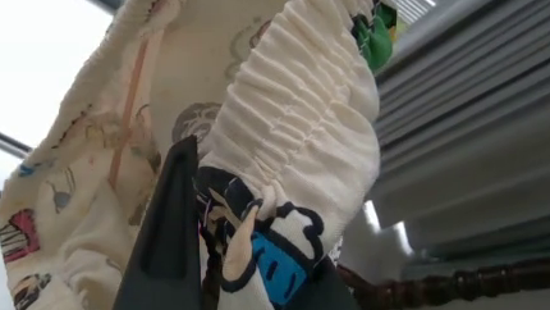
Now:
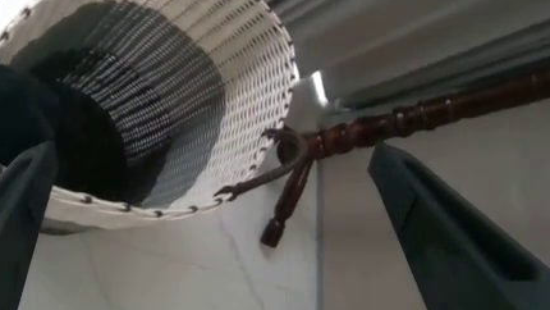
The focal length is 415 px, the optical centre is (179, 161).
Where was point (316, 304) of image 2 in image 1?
out of view
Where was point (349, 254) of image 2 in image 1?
out of view
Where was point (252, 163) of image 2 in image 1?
out of view
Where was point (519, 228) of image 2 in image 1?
out of view
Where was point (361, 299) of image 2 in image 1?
out of view
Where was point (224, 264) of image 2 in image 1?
out of view
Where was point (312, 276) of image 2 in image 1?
out of view
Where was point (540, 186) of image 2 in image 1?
out of view
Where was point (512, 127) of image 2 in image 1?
out of view
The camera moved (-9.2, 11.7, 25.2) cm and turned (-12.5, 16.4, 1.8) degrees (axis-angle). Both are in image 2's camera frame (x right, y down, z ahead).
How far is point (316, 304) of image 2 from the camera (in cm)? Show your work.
In image 1: out of view, so can't triangulate
Estimated depth ≈ 119.4 cm
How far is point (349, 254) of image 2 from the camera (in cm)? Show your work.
In image 1: out of view, so can't triangulate
Estimated depth ≈ 117.1 cm
